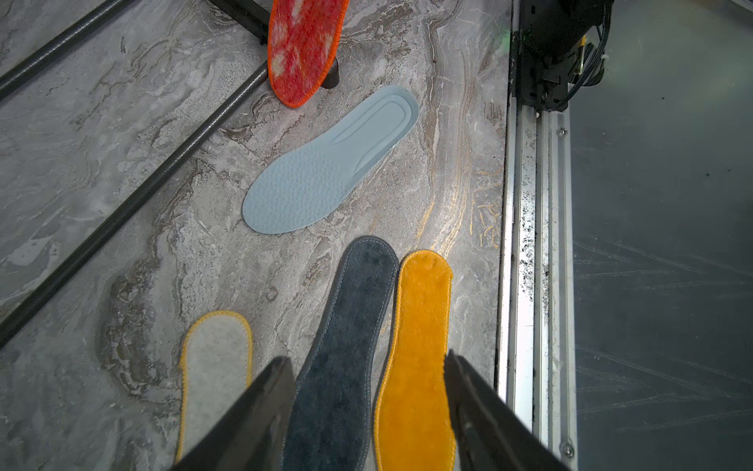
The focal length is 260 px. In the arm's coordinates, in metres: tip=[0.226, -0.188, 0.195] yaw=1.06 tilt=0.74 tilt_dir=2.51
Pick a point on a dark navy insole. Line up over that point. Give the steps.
Dark navy insole: pixel (346, 346)
Going straight down, the gripper lands at: (352, 324)
Gap right in the image: about -0.006 m
Gap up in the image: about -0.020 m
Image right, in the arm's axes = (cos(yaw), sin(yaw)) = (cos(1.06), sin(1.06)) = (0.489, 0.872)
Image up, in the arm's axes = (-sin(yaw), cos(yaw)) = (-0.872, 0.489)
Move = gap right * image right + gap up * image up = -0.006 * (0.489, 0.872) + (-0.020) * (-0.872, 0.489) = (0.015, -0.015) m
New position = tip + move = (0.226, -0.188) + (0.015, -0.015) = (0.241, -0.203) m
Length of the move = sqrt(0.015^2 + (-0.015)^2) = 0.021 m
Lined up already (within 0.02 m)? 0.021 >= 0.02, so no
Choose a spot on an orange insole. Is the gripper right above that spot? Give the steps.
Orange insole: pixel (416, 346)
Going straight down, the gripper lands at: (352, 324)
Gap right in the image: about 0.067 m
Gap up in the image: about -0.021 m
Image right, in the arm's axes = (cos(yaw), sin(yaw)) = (cos(1.06), sin(1.06)) = (0.489, 0.872)
Image up, in the arm's axes = (-sin(yaw), cos(yaw)) = (-0.872, 0.489)
Move = gap right * image right + gap up * image up = 0.067 * (0.489, 0.872) + (-0.021) * (-0.872, 0.489) = (0.051, 0.048) m
New position = tip + move = (0.226, -0.188) + (0.051, 0.048) = (0.277, -0.140) m
Length of the move = sqrt(0.051^2 + 0.048^2) = 0.070 m
Lined up (within 0.02 m)? 0.070 >= 0.02, so no
